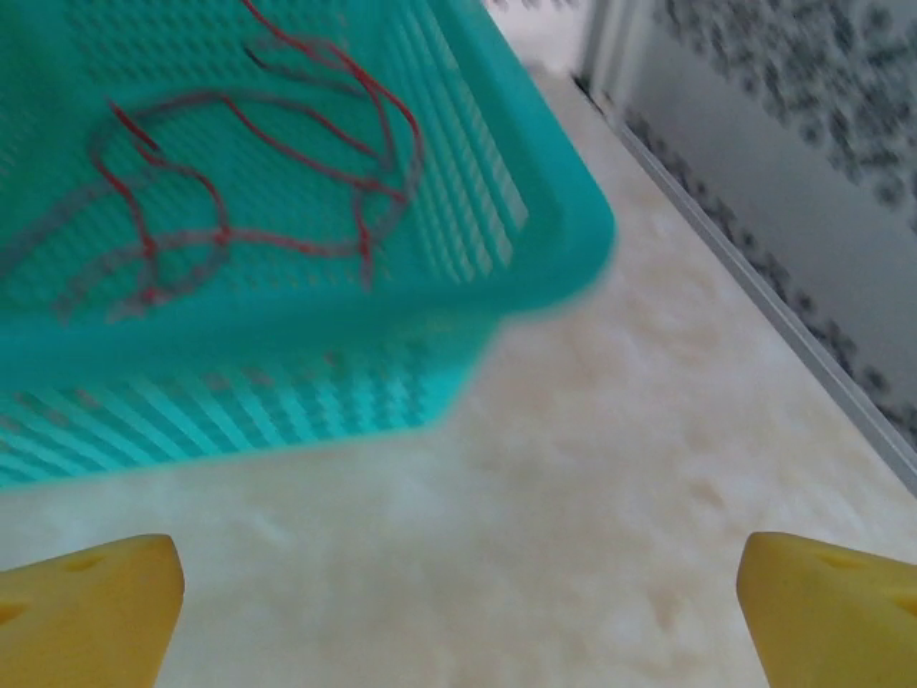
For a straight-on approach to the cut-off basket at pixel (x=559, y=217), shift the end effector 26 mm to the right and 40 mm up.
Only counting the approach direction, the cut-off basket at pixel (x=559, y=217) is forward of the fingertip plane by 78 mm.
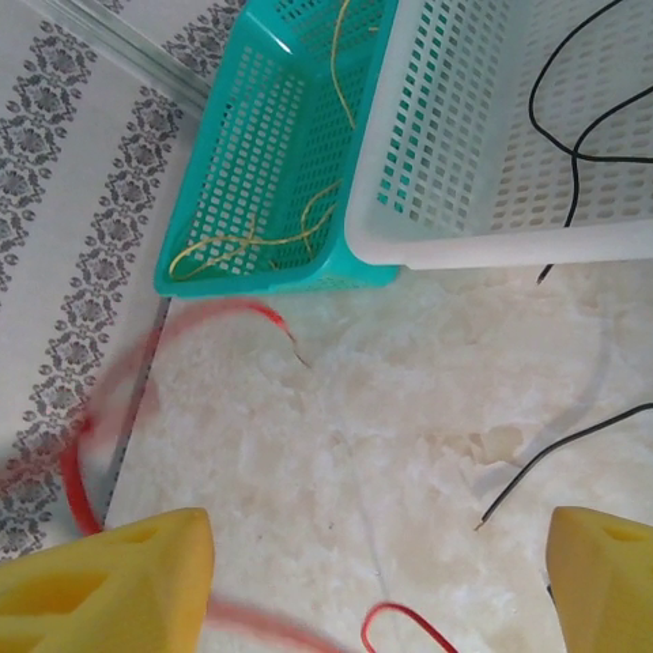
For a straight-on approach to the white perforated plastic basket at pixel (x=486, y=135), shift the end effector 86 mm to the right and 30 mm up.
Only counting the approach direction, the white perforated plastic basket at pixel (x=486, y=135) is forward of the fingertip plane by 372 mm.
